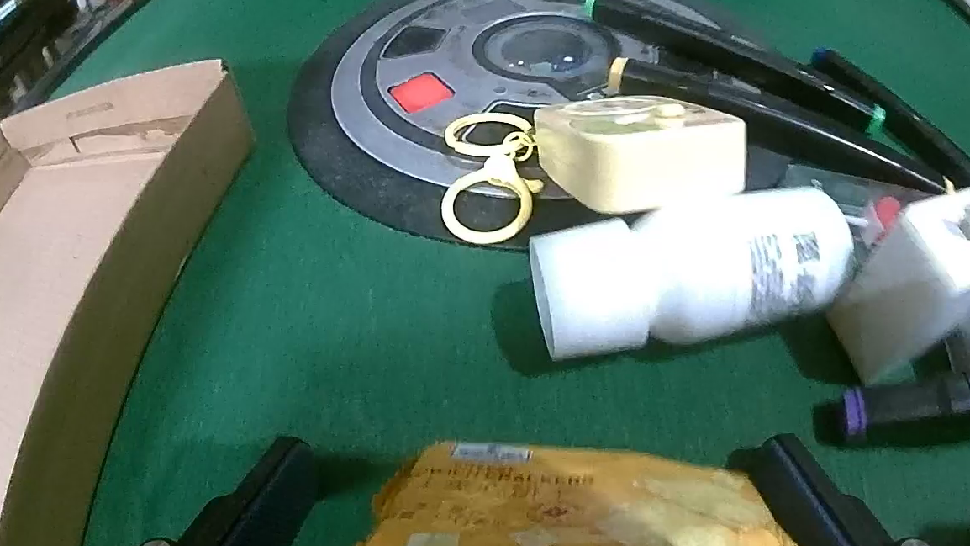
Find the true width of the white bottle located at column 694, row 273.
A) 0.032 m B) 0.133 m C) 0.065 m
A) 0.032 m
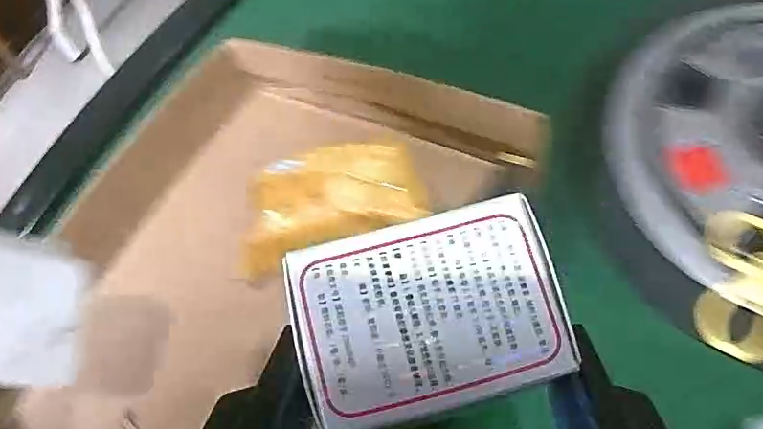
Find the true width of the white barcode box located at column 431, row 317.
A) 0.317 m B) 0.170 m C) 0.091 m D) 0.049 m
D) 0.049 m
